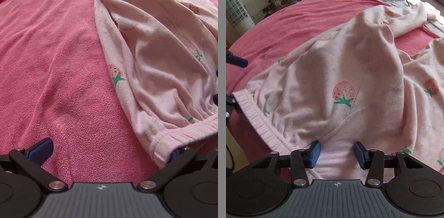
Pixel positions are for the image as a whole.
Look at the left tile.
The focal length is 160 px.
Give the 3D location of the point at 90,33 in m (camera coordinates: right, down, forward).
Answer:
(-0.026, -0.111, 0.208)

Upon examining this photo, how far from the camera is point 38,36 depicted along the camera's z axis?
209 mm

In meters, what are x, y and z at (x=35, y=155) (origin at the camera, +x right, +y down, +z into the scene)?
(-0.052, 0.033, 0.098)

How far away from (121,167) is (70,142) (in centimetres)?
5.7

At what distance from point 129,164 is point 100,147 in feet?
0.11

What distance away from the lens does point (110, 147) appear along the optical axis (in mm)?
153

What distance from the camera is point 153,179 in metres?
0.07

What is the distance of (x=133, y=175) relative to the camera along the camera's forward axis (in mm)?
145

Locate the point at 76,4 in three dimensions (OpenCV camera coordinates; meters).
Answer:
(-0.059, -0.192, 0.235)

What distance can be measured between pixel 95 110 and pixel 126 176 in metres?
0.08

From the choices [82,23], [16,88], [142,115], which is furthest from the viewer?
[82,23]

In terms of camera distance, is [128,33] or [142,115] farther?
[128,33]

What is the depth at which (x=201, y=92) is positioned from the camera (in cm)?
16.2

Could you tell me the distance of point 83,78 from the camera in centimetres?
18.1

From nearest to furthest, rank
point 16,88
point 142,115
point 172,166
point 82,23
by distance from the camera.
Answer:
point 172,166
point 142,115
point 16,88
point 82,23

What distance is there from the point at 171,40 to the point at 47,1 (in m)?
0.25

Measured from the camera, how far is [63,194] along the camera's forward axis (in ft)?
0.18

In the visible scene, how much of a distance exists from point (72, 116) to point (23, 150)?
79 millimetres

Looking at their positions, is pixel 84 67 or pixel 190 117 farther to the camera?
pixel 84 67

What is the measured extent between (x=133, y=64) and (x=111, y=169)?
4.53 inches

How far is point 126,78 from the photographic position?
162 millimetres

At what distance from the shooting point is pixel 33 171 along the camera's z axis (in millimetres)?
67

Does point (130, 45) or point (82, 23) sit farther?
point (82, 23)
